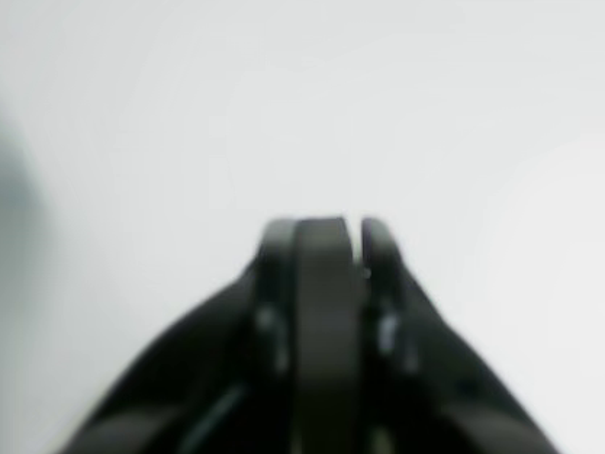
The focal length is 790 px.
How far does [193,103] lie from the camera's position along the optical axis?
22.4 centimetres

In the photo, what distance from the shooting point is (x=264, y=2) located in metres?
0.232

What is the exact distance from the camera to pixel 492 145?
0.213 m

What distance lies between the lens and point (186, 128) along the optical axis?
0.222 m

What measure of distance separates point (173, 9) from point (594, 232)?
0.133 m

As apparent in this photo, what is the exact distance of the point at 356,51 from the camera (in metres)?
0.225

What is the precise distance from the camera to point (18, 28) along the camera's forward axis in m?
0.234

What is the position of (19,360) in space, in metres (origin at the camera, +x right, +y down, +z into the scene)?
(-0.075, 0.035, 0.208)

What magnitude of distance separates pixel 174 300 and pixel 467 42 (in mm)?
107

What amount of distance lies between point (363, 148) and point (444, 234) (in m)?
0.032

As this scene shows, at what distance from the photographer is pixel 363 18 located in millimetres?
228

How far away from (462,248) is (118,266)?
9.2cm

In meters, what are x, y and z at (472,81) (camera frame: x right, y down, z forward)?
(0.047, -0.040, 0.219)

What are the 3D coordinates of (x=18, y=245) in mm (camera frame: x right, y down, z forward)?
(-77, 5, 216)

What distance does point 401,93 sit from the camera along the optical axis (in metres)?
0.221

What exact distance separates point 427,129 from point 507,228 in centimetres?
3.5

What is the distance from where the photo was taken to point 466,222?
8.23 inches
